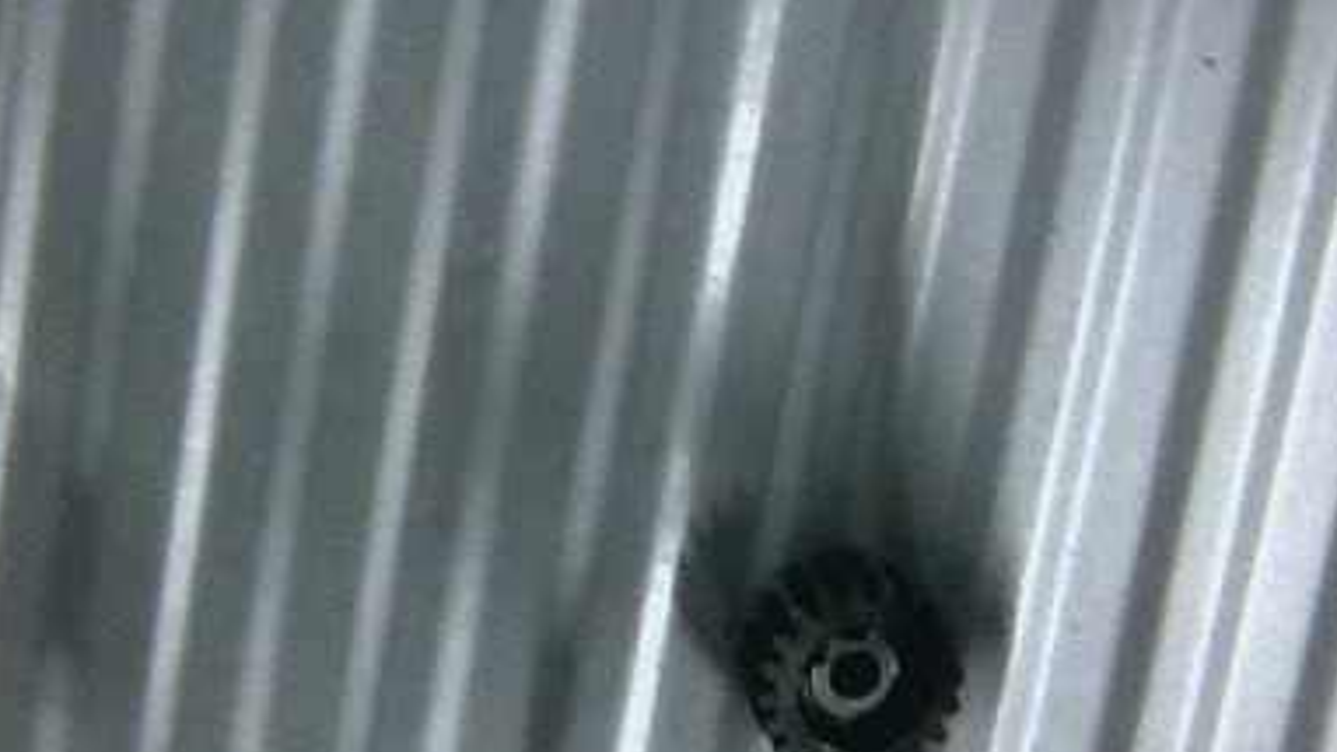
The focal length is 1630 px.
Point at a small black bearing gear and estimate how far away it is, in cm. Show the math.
Pixel: (848, 652)
Edge pixels: (767, 590), (923, 746)
Span in pixels = √((923 − 767)² + (746 − 590)²) = 221 px
Actual span ≈ 2.2 cm
Distance from the camera = focal length × actual span / span in pixels = 1630 × 2.2 / 221 = 16.2 cm
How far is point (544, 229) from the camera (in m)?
0.167
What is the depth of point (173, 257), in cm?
16.6
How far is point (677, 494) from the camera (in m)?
0.170
